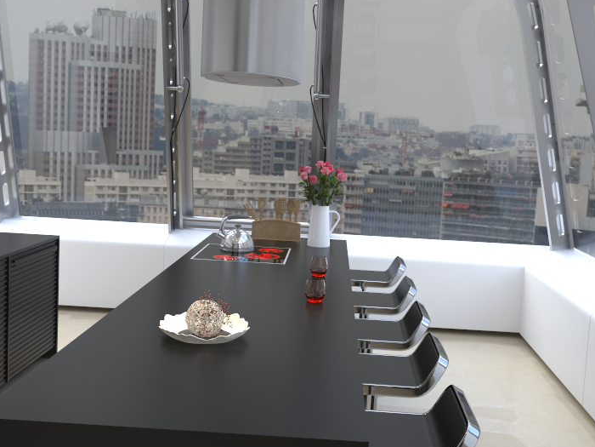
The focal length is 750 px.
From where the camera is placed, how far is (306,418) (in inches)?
80.1

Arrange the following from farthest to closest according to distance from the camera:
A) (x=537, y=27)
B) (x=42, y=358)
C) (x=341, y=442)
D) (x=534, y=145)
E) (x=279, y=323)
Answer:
(x=534, y=145), (x=537, y=27), (x=42, y=358), (x=279, y=323), (x=341, y=442)

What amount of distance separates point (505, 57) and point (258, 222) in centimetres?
252

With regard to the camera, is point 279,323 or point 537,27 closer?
point 279,323

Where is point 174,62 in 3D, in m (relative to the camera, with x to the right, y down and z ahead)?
(-1.03, -1.35, 6.36)

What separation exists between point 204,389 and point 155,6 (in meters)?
4.68

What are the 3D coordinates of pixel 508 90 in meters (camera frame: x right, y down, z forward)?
(1.78, -1.11, 6.29)

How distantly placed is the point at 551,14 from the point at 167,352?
14.7 feet

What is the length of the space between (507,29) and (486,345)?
8.47 feet

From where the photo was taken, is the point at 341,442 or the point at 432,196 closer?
the point at 341,442

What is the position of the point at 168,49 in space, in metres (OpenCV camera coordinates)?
(-1.05, -1.42, 6.16)

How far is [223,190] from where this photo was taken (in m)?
6.81

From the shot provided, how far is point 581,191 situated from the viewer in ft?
19.8

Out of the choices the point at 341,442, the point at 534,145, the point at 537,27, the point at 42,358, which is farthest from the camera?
the point at 534,145

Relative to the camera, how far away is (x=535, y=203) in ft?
21.9

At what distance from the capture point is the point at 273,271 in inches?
166

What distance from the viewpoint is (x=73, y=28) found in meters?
6.33

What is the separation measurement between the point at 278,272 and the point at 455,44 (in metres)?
3.01

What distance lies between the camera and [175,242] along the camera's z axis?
21.4 feet

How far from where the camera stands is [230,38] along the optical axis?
4.11m

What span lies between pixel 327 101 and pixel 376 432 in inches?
176

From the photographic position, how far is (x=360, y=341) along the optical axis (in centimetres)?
330

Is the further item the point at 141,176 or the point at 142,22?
the point at 141,176
